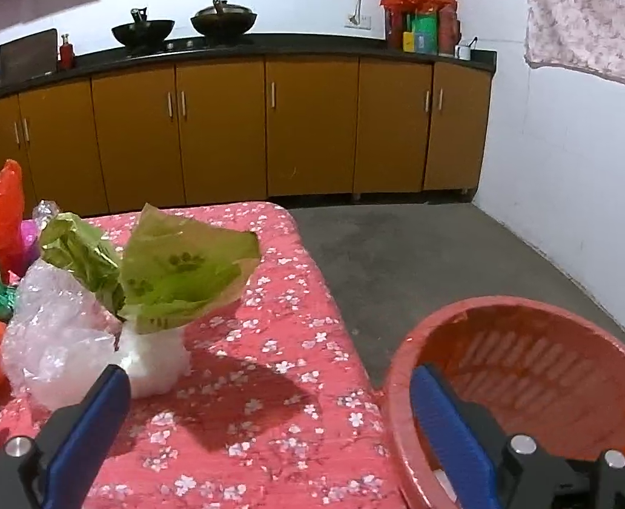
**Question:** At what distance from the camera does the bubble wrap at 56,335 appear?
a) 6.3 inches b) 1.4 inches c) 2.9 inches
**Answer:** a

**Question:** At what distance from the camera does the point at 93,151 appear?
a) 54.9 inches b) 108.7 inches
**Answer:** a

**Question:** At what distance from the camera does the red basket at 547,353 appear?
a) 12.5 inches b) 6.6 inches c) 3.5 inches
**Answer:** a

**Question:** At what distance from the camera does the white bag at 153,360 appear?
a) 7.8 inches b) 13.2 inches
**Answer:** a

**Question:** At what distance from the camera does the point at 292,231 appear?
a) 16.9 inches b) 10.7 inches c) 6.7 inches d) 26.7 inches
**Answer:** a

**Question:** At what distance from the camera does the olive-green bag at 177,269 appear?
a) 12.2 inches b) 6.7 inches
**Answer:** b

